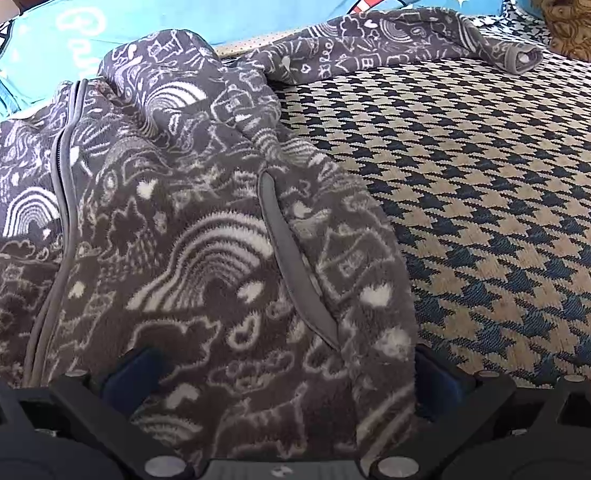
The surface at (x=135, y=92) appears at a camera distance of 0.315m.
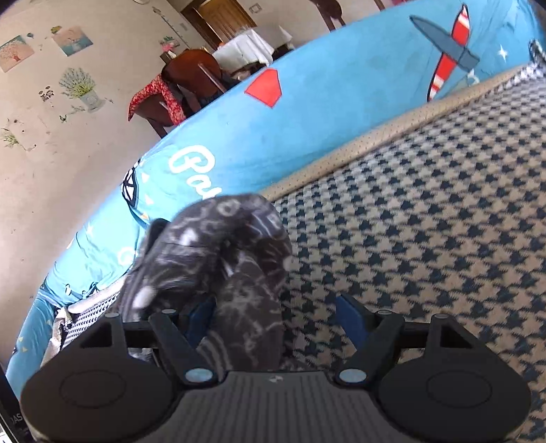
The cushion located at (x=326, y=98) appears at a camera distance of 0.346m.
